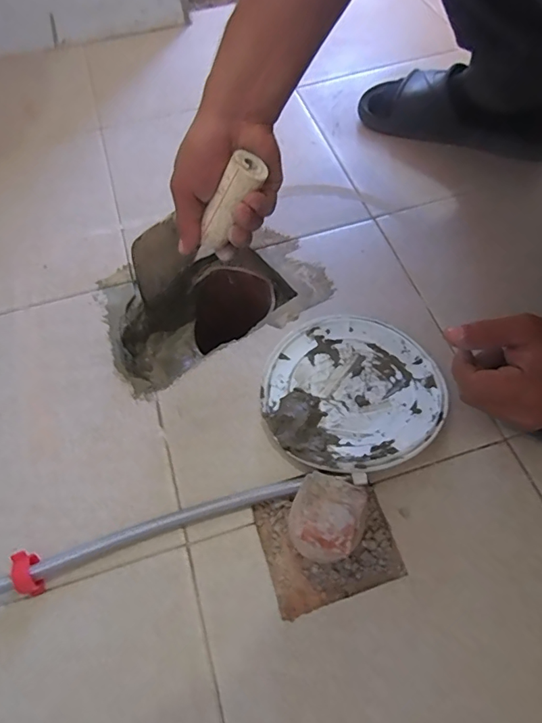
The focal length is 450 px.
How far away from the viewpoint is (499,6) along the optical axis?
0.52 meters

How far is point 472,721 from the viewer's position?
0.31 meters

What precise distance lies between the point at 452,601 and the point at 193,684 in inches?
8.03

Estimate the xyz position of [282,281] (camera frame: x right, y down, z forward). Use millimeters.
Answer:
(13, -93, 530)

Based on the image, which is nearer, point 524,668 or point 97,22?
point 524,668

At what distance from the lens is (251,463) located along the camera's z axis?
0.41 m

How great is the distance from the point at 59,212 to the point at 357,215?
0.38 metres

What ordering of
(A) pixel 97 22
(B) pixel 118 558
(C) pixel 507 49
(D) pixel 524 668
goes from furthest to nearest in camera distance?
1. (A) pixel 97 22
2. (C) pixel 507 49
3. (B) pixel 118 558
4. (D) pixel 524 668

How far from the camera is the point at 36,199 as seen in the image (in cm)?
60.9

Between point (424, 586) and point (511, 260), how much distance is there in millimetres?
379

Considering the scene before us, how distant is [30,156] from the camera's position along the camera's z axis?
0.65 m

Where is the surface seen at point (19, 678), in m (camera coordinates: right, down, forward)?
(-0.185, 0.234, 0.335)

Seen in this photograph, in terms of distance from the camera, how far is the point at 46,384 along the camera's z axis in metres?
0.46

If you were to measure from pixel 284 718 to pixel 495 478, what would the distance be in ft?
0.83

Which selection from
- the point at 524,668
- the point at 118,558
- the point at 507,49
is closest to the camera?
the point at 524,668

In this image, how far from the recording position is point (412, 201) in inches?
22.74

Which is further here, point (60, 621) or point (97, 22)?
point (97, 22)

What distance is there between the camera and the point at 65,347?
48.5 centimetres

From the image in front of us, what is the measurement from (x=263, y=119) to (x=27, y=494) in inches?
15.15

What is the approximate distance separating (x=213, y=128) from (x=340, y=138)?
34.8 cm

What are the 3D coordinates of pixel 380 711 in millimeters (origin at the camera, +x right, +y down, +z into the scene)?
(76, 243, 315)

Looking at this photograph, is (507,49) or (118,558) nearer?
(118,558)

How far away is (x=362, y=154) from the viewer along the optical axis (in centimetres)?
63.0
